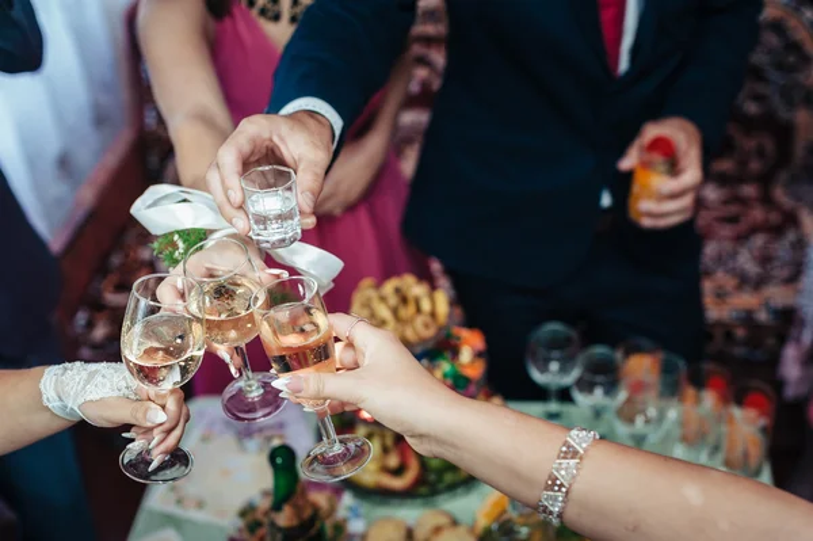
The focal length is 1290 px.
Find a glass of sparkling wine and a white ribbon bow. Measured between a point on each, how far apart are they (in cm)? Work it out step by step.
Glass of sparkling wine: pixel (160, 355), depth: about 98.5 cm
White ribbon bow: pixel (209, 217), depth: about 105.0 cm
Gap across the image: about 11.2 cm
Depth gap = 105.0 - 98.5 = 6.5 cm
Total distance = sqrt(gap across the image^2 + depth gap^2) = sqrt(11.2^2 + 6.5^2) = 12.9 cm
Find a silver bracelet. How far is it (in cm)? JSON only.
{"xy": [564, 475], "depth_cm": 97.4}
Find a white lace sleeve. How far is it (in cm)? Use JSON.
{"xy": [84, 385], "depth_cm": 99.7}
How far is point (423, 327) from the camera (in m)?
1.485
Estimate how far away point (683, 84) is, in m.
1.555
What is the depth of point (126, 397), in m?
0.991
